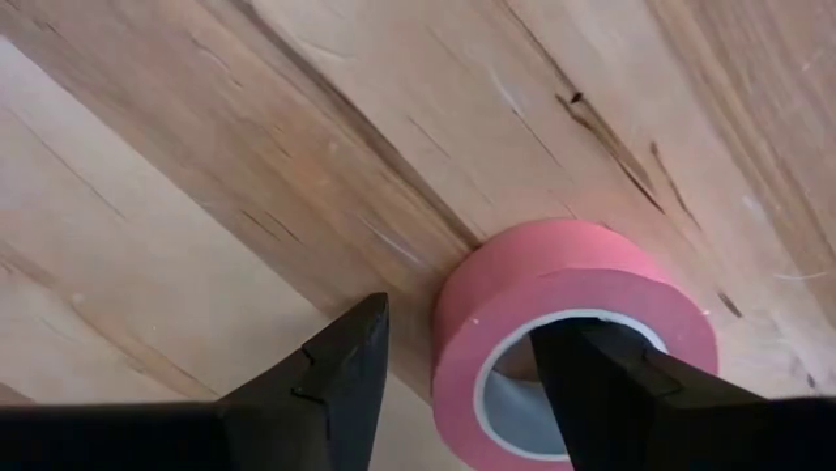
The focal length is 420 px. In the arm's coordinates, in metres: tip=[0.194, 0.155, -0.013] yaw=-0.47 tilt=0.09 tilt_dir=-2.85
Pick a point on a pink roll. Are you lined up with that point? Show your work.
Pink roll: at (562, 295)
Where the gripper would land: (468, 306)
Gap right in the image ~ 0.017 m
Gap up in the image ~ 0.018 m
Image right, in the arm's axes = (cos(yaw), sin(yaw)) = (cos(-0.47), sin(-0.47)) = (0.892, -0.453)
Image up, in the arm's axes = (-sin(yaw), cos(yaw)) = (0.453, 0.892)
Move = gap right * image right + gap up * image up = 0.017 * (0.892, -0.453) + 0.018 * (0.453, 0.892) = (0.023, 0.008) m
Goal = tip + move = (0.194, 0.155) + (0.023, 0.008) = (0.217, 0.163) m
Distance to move = sqrt(0.023**2 + 0.008**2) = 0.024 m
Lined up (within 0.02 m)? 0.024 >= 0.02, so no
